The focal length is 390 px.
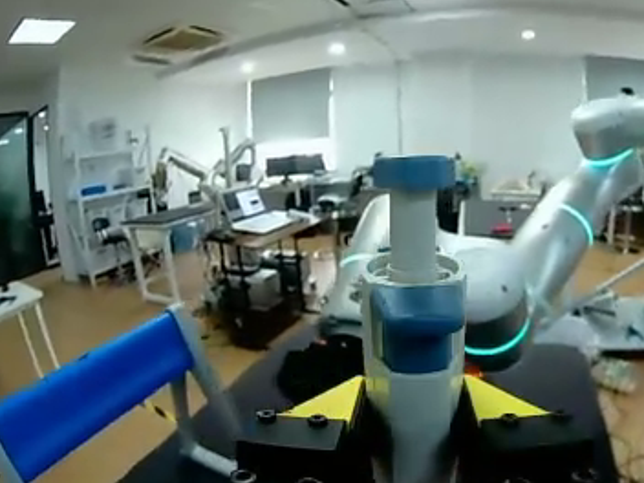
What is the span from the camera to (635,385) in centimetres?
139.1

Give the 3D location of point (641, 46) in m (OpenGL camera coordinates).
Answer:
(3.629, 2.390, -3.004)

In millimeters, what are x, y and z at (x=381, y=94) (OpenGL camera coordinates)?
(799, 2139, -5317)

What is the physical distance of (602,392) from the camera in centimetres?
144.2

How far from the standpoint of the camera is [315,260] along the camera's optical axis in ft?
13.47

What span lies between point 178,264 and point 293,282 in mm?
2116

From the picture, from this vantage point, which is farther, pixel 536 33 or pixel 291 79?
pixel 291 79

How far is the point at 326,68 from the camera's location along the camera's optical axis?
18.318 feet

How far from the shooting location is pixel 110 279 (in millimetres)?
4129

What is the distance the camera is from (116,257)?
4.14 m

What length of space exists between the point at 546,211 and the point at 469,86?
197.95 inches

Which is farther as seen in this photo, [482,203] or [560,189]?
[482,203]

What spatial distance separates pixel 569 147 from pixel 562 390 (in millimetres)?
4967

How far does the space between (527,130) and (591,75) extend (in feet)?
4.12

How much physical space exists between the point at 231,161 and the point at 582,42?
419.9 centimetres

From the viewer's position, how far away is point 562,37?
11.105 ft

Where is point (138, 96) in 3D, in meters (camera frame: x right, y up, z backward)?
(-2.618, 1.910, -4.650)

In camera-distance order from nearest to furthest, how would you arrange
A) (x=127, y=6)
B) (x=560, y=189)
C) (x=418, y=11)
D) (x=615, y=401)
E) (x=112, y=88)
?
(x=560, y=189) < (x=615, y=401) < (x=127, y=6) < (x=418, y=11) < (x=112, y=88)

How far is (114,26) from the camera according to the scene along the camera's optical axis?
2.97 m

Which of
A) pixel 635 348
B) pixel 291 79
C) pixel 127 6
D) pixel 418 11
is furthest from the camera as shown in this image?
pixel 291 79

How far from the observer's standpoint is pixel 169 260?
3.13m

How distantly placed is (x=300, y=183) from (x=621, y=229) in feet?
14.79

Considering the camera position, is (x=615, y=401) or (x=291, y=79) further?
(x=291, y=79)
